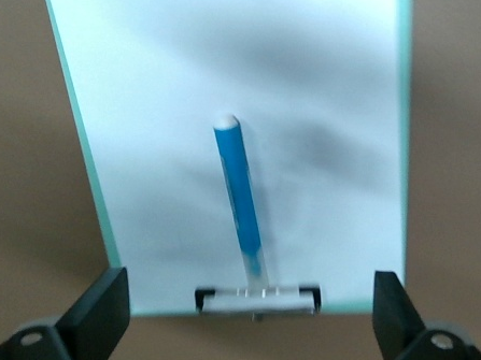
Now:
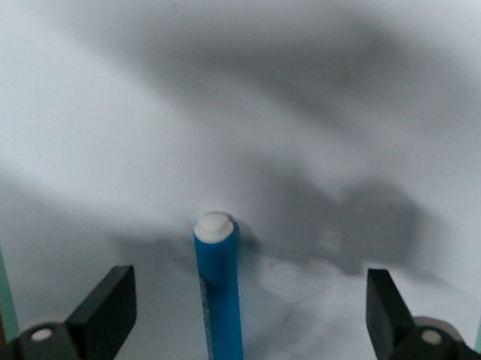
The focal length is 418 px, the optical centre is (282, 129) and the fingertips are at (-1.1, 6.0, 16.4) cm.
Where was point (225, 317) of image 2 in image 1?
[240, 182]
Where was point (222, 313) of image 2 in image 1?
[238, 179]
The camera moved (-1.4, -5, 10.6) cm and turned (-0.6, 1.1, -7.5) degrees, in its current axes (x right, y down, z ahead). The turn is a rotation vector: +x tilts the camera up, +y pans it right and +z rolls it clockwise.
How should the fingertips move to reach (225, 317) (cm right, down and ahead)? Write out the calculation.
Match in image 1: (240, 182)
Lens distortion: small
Corrected for the turn = (240, 182) rotated by (0.6, -1.1, 7.5) degrees = (226, 171)
Shift in y = 171 - 317 = -146 px
Pixels from centre = 171 - 129 = 42 px
Depth = (focal length * move down - pixels from centre * move ahead) / shift = (418 * (-5) - 42 * 10.6) / (-146) = (-2090 - 445.2) / (-146) = -2535.2 / (-146) = 17.4 cm
Right of the camera = (x - centre x) * depth / focal length = (225 - 282) * 17.4 / 418 = -2.4 cm
Down from the camera = (y - centre y) * depth / focal length = (317 - 129) * 17.4 / 418 = 7.8 cm
From the fingertips = (right, down, depth) - fingertips = (-2.4, 7.8, 17.4) - (-1.1, 6.0, 16.4) = (-1.3, 1.8, 1.0) cm
Between the fingers? no
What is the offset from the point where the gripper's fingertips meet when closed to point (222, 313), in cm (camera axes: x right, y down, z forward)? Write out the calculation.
Match in image 1: (238, 179)
Lens distortion: small
Corrected for the turn = (238, 179) rotated by (0.6, -1.1, 7.5) degrees = (224, 168)
Shift in y = 168 - 313 = -145 px
Pixels from centre = 168 - 129 = 39 px
Depth = (focal length * move down - pixels from centre * move ahead) / shift = (418 * (-5) - 39 * 10.6) / (-145) = (-2090 - 413.4) / (-145) = -2503.4 / (-145) = 17.3 cm
Right of the camera = (x - centre x) * depth / focal length = (222 - 282) * 17.3 / 418 = -2.5 cm
Down from the camera = (y - centre y) * depth / focal length = (313 - 129) * 17.3 / 418 = 7.6 cm
From the fingertips = (right, down, depth) - fingertips = (-2.5, 7.6, 17.3) - (-1.1, 6.0, 16.4) = (-1.4, 1.6, 0.9) cm
Between the fingers? maybe
